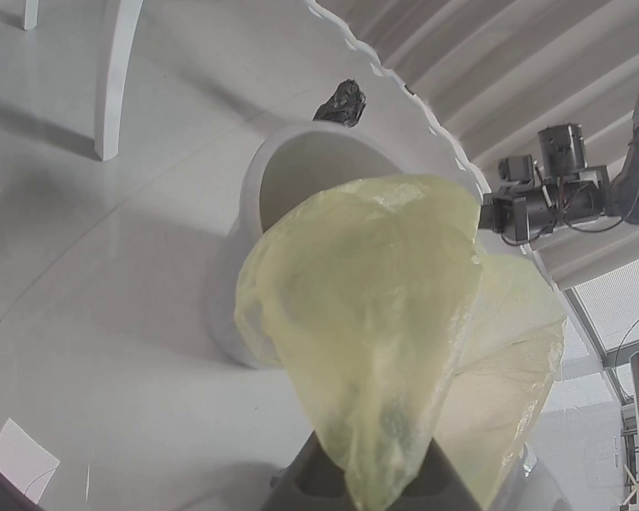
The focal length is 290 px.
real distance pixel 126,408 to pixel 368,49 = 54.7 in.
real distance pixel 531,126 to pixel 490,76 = 11.0 in.
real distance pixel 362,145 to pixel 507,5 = 43.7 in.
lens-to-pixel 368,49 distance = 41.7 in.
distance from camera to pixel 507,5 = 27.1 in.
